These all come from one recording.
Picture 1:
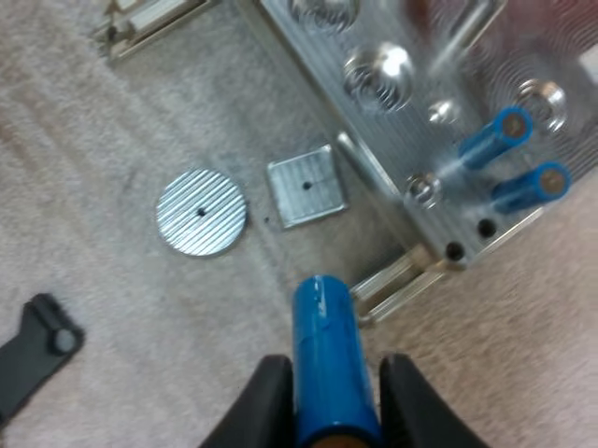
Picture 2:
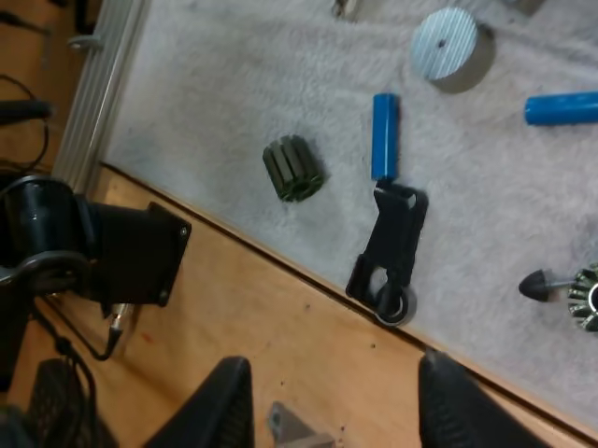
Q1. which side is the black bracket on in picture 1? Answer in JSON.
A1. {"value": "left"}

